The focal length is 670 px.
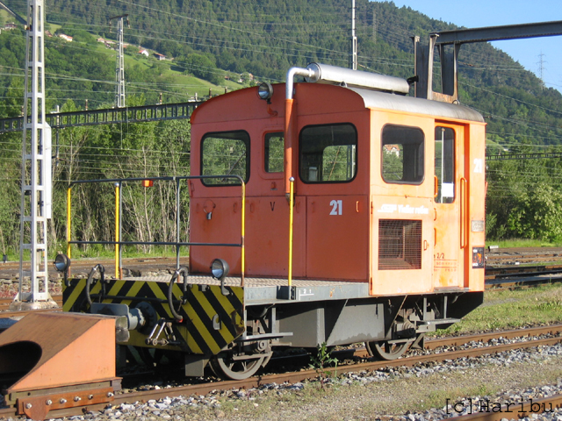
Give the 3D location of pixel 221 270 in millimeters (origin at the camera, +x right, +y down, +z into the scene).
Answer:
(-547, 555, 6141)

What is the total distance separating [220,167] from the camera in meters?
8.27

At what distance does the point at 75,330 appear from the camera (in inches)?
240

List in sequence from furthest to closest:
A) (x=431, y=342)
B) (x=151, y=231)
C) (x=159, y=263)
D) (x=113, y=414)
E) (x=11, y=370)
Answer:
(x=151, y=231) → (x=159, y=263) → (x=431, y=342) → (x=11, y=370) → (x=113, y=414)

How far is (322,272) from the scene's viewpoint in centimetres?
746

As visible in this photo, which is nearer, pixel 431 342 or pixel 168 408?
pixel 168 408

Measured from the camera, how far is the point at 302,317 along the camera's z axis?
6.99 m

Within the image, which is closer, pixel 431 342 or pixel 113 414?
pixel 113 414

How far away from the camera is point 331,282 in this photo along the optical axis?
716cm

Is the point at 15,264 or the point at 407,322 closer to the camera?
the point at 407,322

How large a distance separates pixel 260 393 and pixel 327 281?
4.73ft

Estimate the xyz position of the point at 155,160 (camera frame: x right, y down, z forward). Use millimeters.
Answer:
(-8344, -3308, 44406)

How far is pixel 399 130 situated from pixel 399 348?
2866 mm

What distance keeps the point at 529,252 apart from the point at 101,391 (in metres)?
36.6

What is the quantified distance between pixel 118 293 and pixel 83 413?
1645 millimetres

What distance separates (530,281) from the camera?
1930 cm

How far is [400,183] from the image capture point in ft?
24.7

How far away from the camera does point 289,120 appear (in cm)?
755

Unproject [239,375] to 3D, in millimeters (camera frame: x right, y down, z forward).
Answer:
(-438, 1738, 6992)

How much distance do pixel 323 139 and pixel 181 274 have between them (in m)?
2.22

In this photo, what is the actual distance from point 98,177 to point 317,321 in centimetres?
4108

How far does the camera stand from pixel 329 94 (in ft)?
24.5

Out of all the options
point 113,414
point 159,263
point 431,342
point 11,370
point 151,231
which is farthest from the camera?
point 151,231
